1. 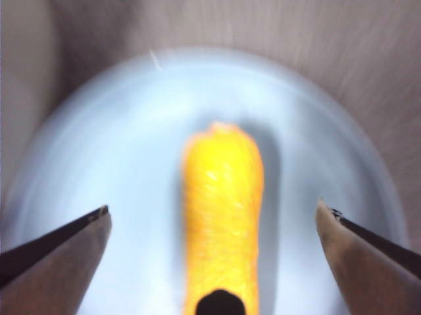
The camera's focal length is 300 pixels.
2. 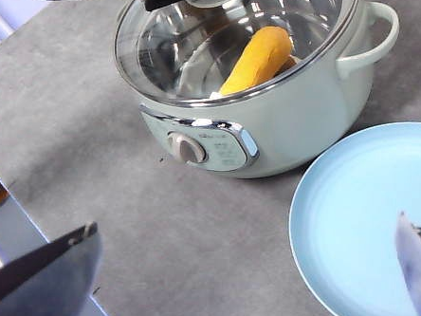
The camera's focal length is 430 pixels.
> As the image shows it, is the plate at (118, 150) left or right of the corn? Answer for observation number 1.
Left.
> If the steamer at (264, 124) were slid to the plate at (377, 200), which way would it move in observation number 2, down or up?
Down.
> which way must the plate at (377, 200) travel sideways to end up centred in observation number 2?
Left.
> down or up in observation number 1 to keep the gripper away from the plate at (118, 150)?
Down.
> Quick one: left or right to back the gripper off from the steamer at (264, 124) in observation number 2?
Left.
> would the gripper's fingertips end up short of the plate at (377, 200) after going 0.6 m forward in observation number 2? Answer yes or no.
No.
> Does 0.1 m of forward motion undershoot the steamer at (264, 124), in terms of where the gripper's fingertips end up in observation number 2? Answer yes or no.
Yes.
